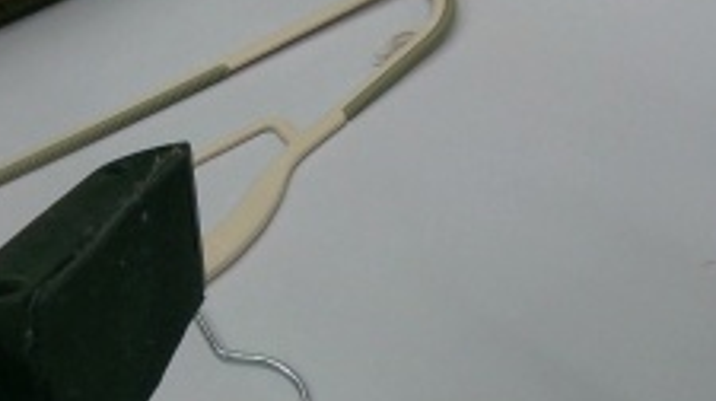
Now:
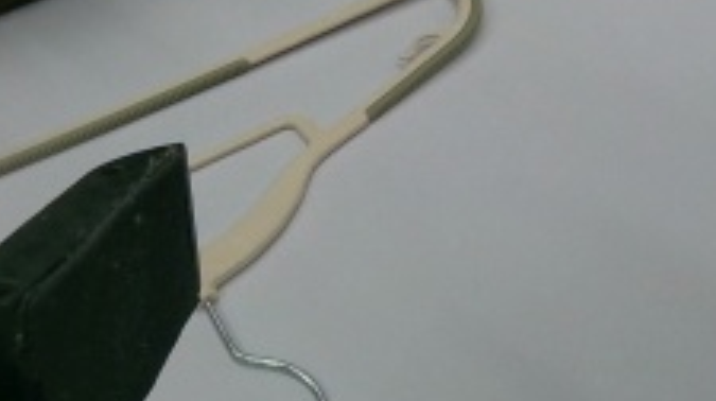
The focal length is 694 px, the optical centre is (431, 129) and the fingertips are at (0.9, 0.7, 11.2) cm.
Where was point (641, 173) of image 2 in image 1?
[619, 159]
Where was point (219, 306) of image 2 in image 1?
[203, 305]
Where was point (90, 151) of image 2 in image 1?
[78, 161]
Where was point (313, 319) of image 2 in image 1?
[294, 314]
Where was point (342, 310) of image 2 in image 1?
[322, 304]
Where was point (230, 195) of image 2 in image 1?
[212, 198]
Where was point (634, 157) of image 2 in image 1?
[612, 143]
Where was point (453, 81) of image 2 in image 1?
[429, 76]
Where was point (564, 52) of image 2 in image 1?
[539, 43]
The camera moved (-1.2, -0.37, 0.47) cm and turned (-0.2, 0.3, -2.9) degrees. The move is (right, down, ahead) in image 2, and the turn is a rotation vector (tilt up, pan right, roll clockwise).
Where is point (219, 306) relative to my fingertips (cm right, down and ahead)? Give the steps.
In image 1: (203, 305)
Lens distortion: small
Without the rotation = (203, 305) rotated by (0.2, -0.3, 2.9) degrees = (191, 291)
Shift in x = 191 - 219 = -28 px
Pixels from centre = 191 - 431 = -240 px
Depth = (focal length · move right - pixels from centre · move ahead) / shift = (694 · (-1.2) - (-240) · 0.47) / (-28) = (-832.8 - (-112.8)) / (-28) = -720 / (-28) = 25.7 cm
Right of the camera = (x - centre x) · depth / focal length = (219 - 431) · 25.7 / 694 = -7.9 cm
Down from the camera = (y - centre y) · depth / focal length = (306 - 129) · 25.7 / 694 = 6.6 cm
From the fingertips = (right, down, depth) - fingertips = (-7.9, 6.6, 25.7) - (0.9, 0.7, 11.2) = (-8.8, 5.9, 14.5) cm
Between the fingers? no
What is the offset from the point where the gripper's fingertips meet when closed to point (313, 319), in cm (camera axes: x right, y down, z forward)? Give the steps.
In image 1: (294, 314)
Lens distortion: small
Without the rotation = (294, 314) rotated by (0.2, -0.3, 2.9) degrees = (281, 304)
Shift in x = 281 - 313 = -32 px
Pixels from centre = 281 - 431 = -150 px
Depth = (focal length · move right - pixels from centre · move ahead) / shift = (694 · (-1.2) - (-150) · 0.47) / (-32) = (-832.8 - (-70.5)) / (-32) = -762.3 / (-32) = 23.8 cm
Right of the camera = (x - centre x) · depth / focal length = (313 - 431) · 23.8 / 694 = -4.0 cm
Down from the camera = (y - centre y) · depth / focal length = (319 - 129) · 23.8 / 694 = 6.5 cm
From the fingertips = (right, down, depth) - fingertips = (-4.0, 6.5, 23.8) - (0.9, 0.7, 11.2) = (-4.9, 5.8, 12.6) cm
Between the fingers? no
